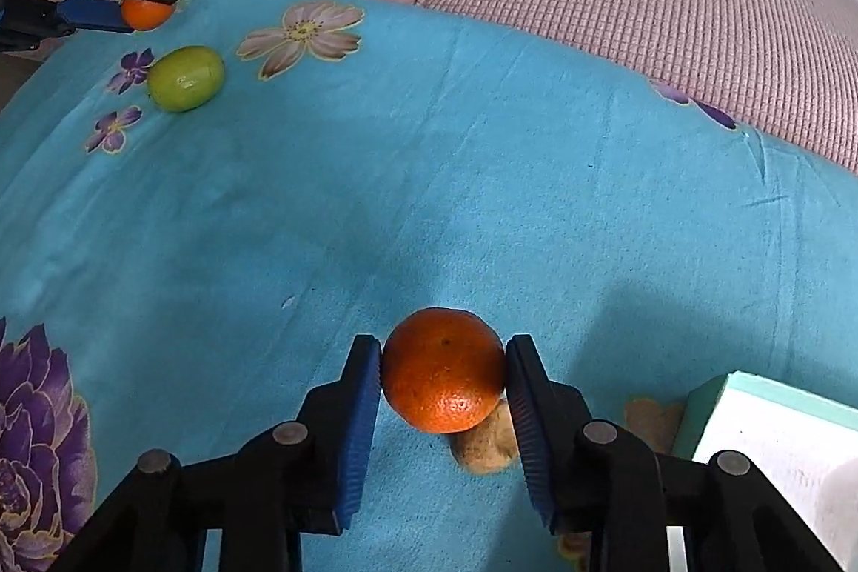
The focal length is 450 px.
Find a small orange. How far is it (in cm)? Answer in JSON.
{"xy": [442, 372], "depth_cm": 11.2}
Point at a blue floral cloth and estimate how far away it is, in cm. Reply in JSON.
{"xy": [126, 278], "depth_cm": 18.1}
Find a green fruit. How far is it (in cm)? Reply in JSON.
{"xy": [187, 75], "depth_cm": 22.7}
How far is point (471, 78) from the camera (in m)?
0.237
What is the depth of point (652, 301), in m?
0.171
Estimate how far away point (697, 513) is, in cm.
6.3
